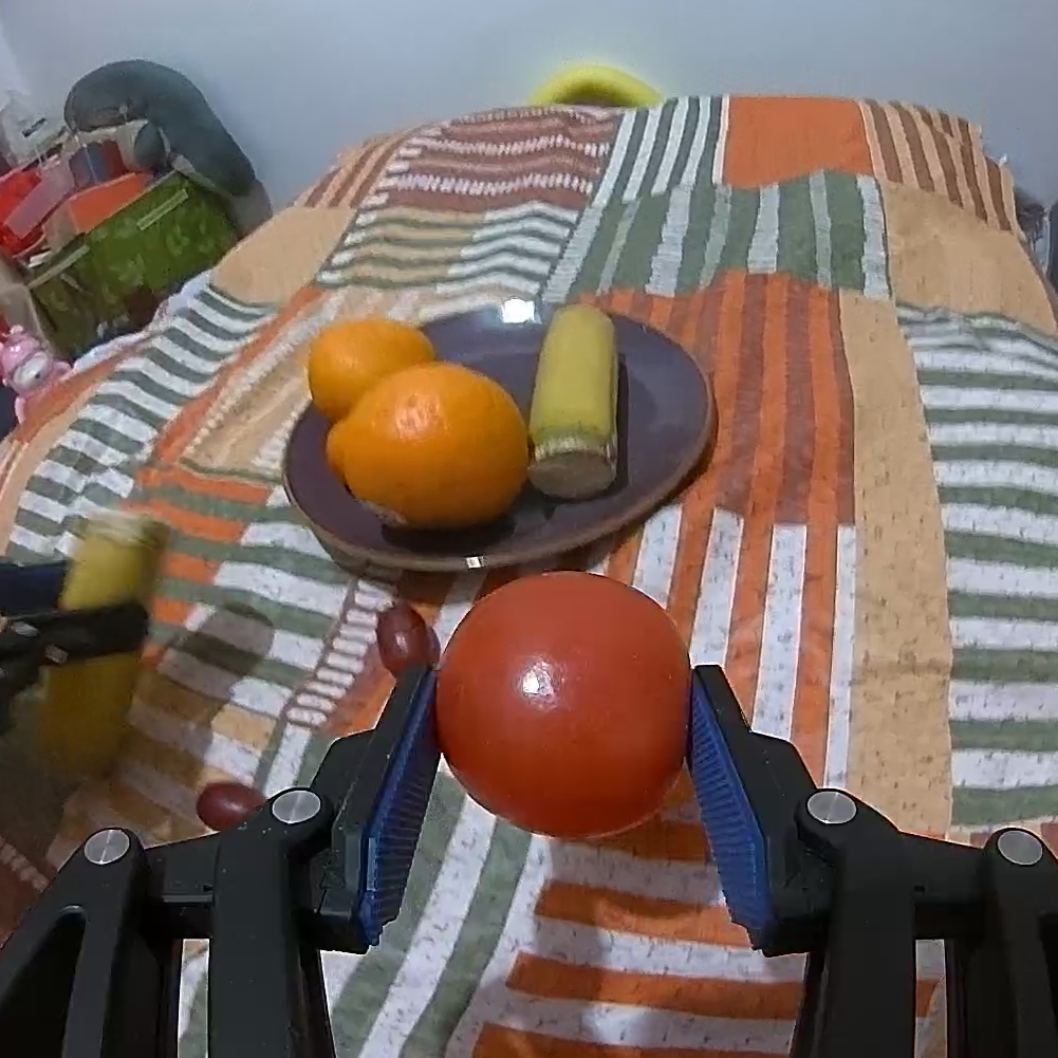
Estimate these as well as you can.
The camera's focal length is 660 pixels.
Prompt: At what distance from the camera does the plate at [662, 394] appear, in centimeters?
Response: That's 28.8 centimeters.

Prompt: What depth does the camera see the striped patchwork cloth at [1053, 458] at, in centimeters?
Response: It's roughly 21.6 centimeters from the lens.

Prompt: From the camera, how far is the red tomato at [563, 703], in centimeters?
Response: The camera is 9.8 centimeters from the red tomato at [563, 703].

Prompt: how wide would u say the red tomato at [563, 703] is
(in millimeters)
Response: 43 millimeters wide.

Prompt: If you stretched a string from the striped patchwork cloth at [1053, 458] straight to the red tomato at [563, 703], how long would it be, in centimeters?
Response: 24.5 centimeters

